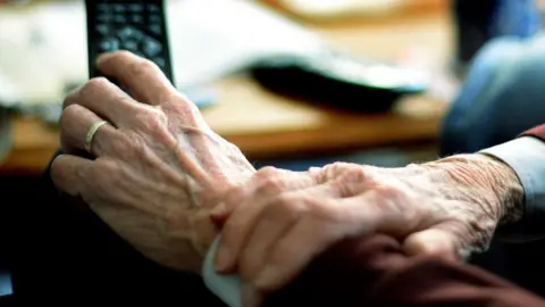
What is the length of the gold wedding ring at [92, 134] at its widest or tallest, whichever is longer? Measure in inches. Estimated 0.8 inches.
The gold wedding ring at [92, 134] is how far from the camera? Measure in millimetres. The depth is 749 millimetres.
